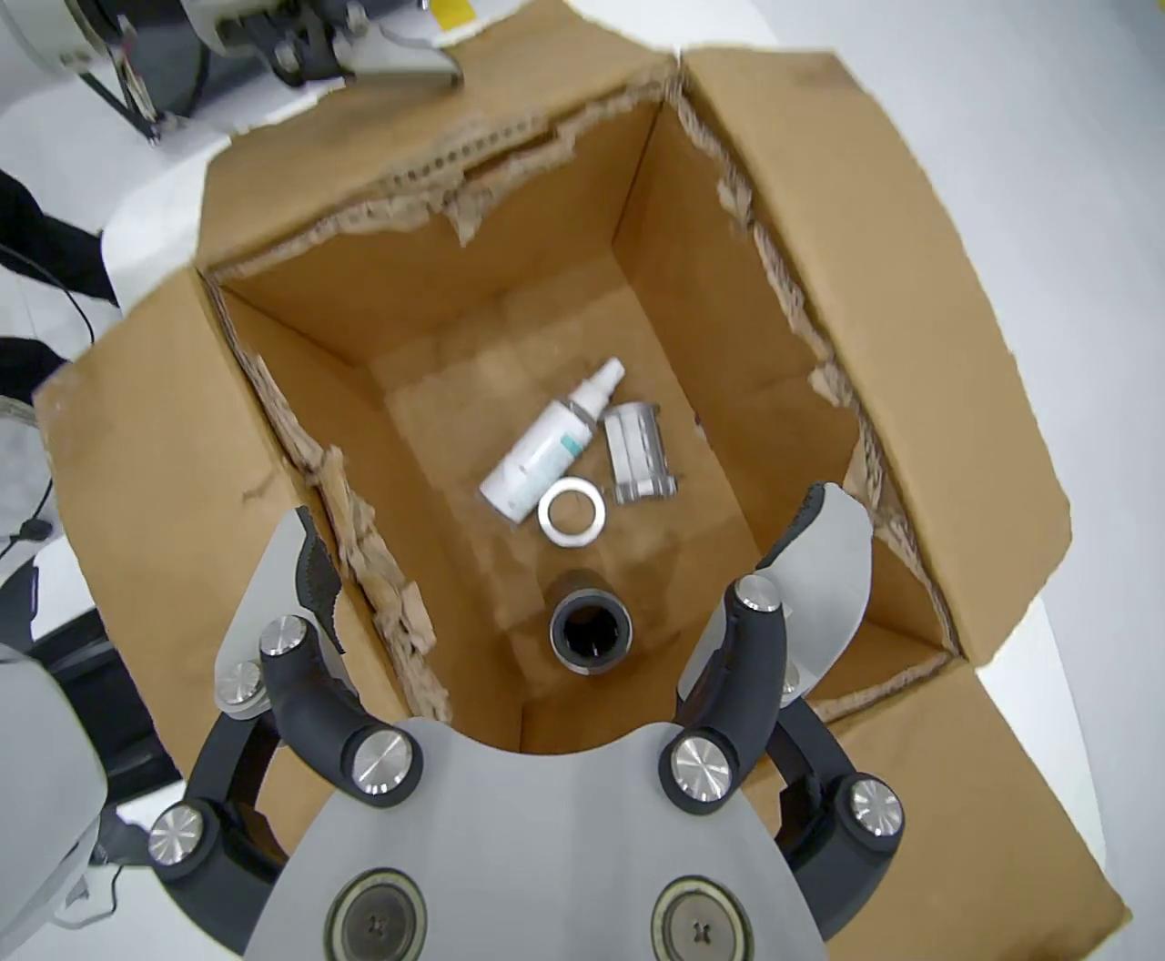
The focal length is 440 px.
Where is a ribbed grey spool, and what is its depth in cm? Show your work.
Location: (643, 454)
Endpoints: (632, 403), (647, 499)
Size in the image = √((647 - 632)² + (499 - 403)²) = 97 px
Real size ≈ 6.7 cm
Distance from the camera = focal length × real size / size in the image = 440 × 6.7 / 97 = 30.4 cm
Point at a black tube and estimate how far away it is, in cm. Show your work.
Location: (592, 631)
Endpoints: (553, 649), (616, 596)
Size in the image = √((616 - 553)² + (649 - 596)²) = 82 px
Real size ≈ 5.1 cm
Distance from the camera = focal length × real size / size in the image = 440 × 5.1 / 82 = 27.4 cm
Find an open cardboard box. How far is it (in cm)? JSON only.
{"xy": [511, 298], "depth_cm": 33.4}
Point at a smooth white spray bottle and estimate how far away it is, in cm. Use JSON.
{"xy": [547, 446], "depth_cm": 30.3}
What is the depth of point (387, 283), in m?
0.243
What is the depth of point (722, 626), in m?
0.082
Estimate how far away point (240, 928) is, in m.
0.051
